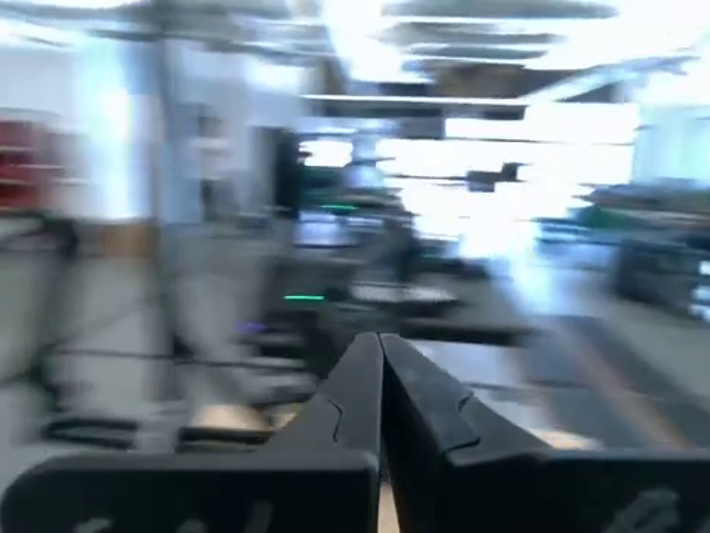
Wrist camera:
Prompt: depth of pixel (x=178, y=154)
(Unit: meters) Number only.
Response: 3.243

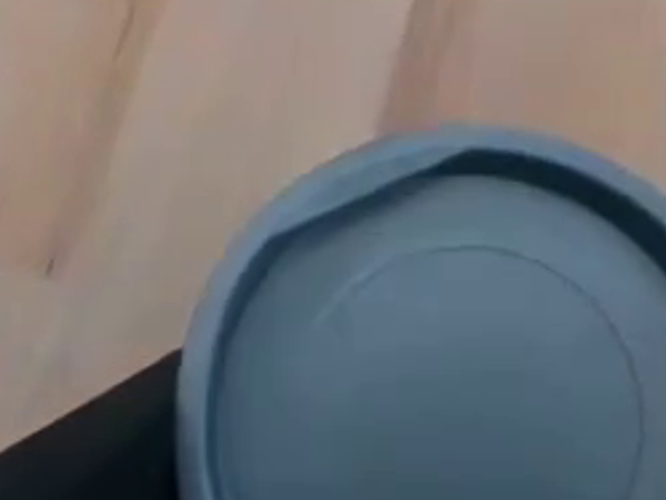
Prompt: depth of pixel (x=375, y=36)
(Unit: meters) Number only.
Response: 0.163

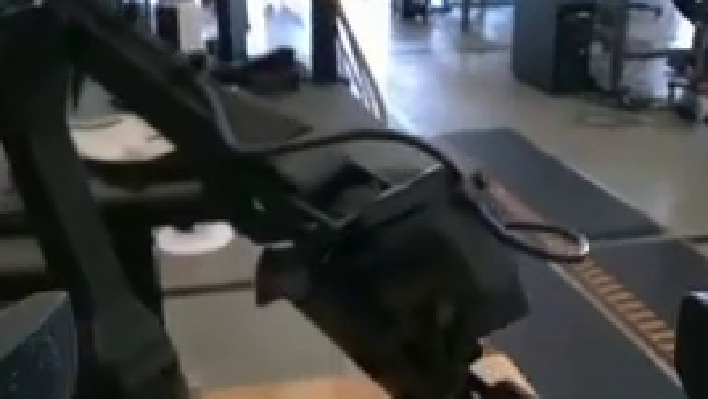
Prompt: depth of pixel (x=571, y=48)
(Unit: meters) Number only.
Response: 5.302

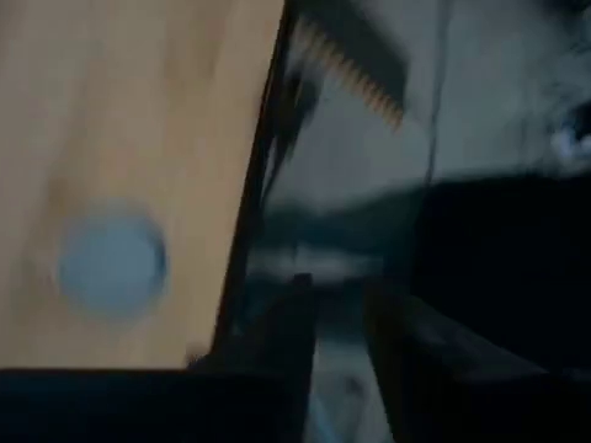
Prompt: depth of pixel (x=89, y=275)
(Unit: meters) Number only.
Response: 0.235

